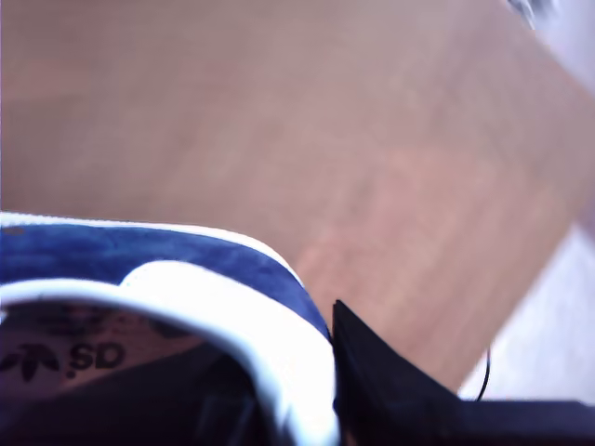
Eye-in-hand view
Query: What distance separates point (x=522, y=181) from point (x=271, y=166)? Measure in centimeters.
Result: 12.5 cm.
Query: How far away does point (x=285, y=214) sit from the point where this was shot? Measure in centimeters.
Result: 19.3 cm.
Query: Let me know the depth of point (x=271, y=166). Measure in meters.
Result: 0.190 m.
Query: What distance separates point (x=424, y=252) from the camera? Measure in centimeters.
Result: 20.6 cm.
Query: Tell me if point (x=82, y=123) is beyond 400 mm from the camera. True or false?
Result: False.
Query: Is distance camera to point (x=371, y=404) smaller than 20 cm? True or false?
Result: True.
